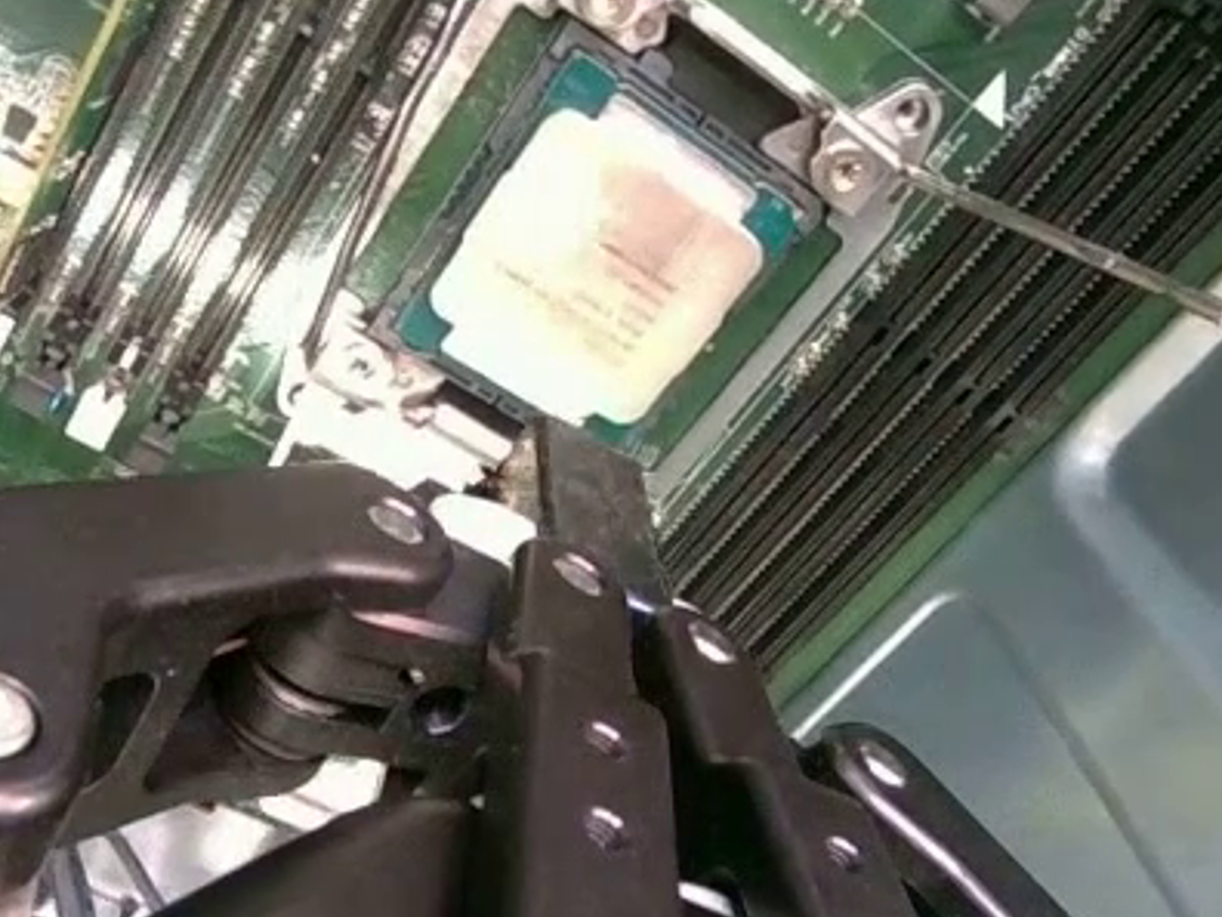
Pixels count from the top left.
How far does the cpu lie from the point of view of this shot in cm? A rough figure will do. Number only. 19
Ignore everything else; how wide is the cpu in cm? A rough figure will do. Number only. 4
